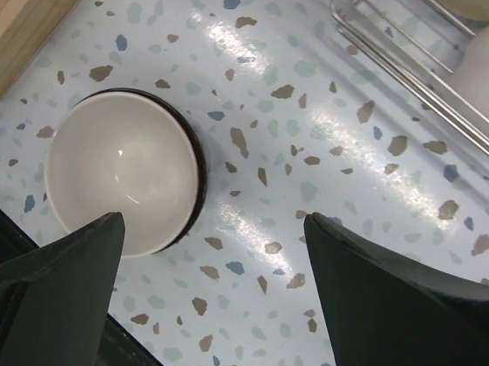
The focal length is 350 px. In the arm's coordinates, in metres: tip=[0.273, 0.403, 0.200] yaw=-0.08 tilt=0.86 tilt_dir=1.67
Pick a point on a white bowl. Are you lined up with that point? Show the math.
White bowl: at (125, 156)
Going straight down, the gripper lands at: (252, 191)
Error right in the image: about -0.104 m
Error up in the image: about 0.033 m
Image right, in the arm's axes = (cos(yaw), sin(yaw)) = (cos(-0.08), sin(-0.08)) = (0.997, -0.080)
Image up, in the arm's axes = (-sin(yaw), cos(yaw)) = (0.080, 0.997)
Move = error right * image right + error up * image up = -0.104 * (0.997, -0.080) + 0.033 * (0.080, 0.997) = (-0.101, 0.041) m
New position = tip + move = (0.273, 0.403) + (-0.101, 0.041) = (0.172, 0.444) m
Length of the move = sqrt((-0.101)^2 + 0.041^2) = 0.109 m
Lined up (within 0.02 m)? 0.109 >= 0.02, so no
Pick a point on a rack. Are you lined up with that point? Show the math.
Rack: at (414, 65)
Going straight down, the gripper lands at: (252, 191)
Error right in the image: about 0.137 m
Error up in the image: about 0.109 m
Image right, in the arm's axes = (cos(yaw), sin(yaw)) = (cos(-0.08), sin(-0.08)) = (0.997, -0.080)
Image up, in the arm's axes = (-sin(yaw), cos(yaw)) = (0.080, 0.997)
Move = error right * image right + error up * image up = 0.137 * (0.997, -0.080) + 0.109 * (0.080, 0.997) = (0.145, 0.098) m
New position = tip + move = (0.273, 0.403) + (0.145, 0.098) = (0.418, 0.501) m
Length of the move = sqrt(0.145^2 + 0.098^2) = 0.175 m
Lined up (within 0.02 m)? 0.175 >= 0.02, so no
